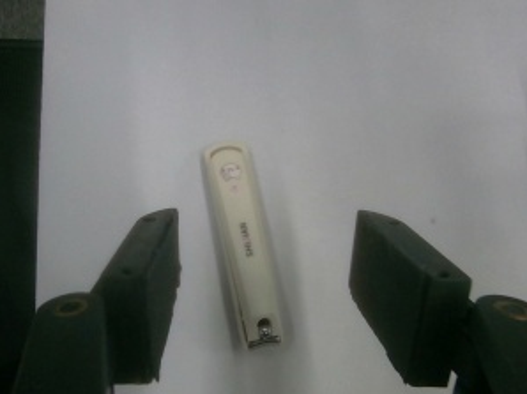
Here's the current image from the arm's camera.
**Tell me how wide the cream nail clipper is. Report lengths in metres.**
0.016 m

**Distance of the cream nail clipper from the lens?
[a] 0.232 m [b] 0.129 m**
b

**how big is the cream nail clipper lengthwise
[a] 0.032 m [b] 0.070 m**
b

